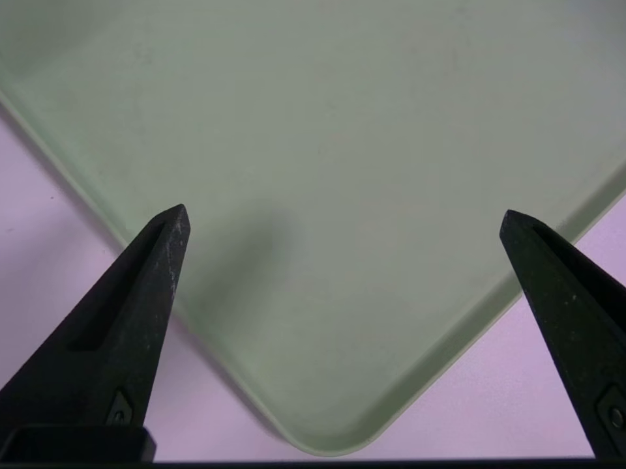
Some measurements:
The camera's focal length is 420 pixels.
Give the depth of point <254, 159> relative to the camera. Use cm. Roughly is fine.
20 cm
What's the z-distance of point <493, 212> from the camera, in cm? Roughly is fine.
24 cm
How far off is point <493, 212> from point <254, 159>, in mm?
136 mm
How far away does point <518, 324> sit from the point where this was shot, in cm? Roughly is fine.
24 cm
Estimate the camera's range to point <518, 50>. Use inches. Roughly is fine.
10 in
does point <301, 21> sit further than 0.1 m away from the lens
Yes
